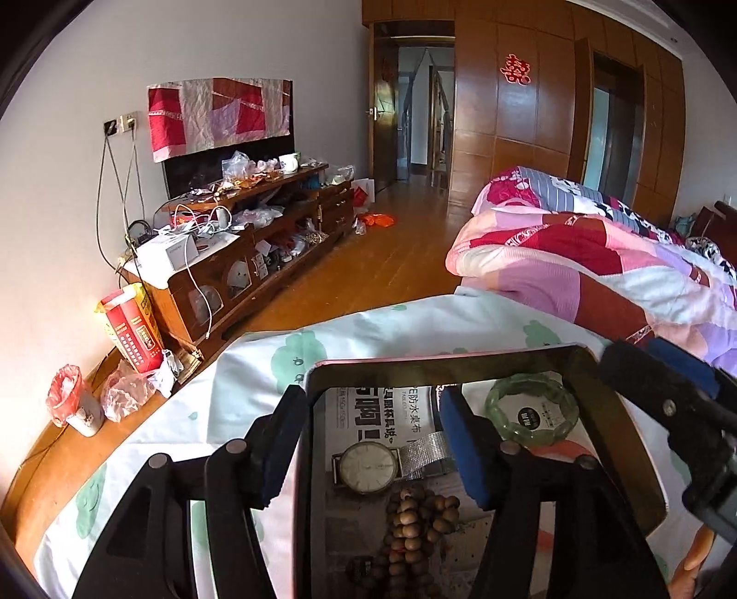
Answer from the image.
1. Locate a cluttered wooden cabinet and estimate the distance from the camera (centimetres).
258,249, 123.5 cm
2. Give the pixel coordinates of the dark-rimmed tray.
441,362
3. Am I right that the spot at pixel 339,131 is closer to the camera than the spot at pixel 392,415, or not? Answer yes or no.
no
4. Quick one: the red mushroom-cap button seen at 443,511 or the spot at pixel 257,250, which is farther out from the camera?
can't see any red mushroom-cap button
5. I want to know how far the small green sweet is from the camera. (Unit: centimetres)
not in this picture
6. At which pixel can you see a silver wristwatch, and how far away, in centimetres?
368,467, 14.0 cm
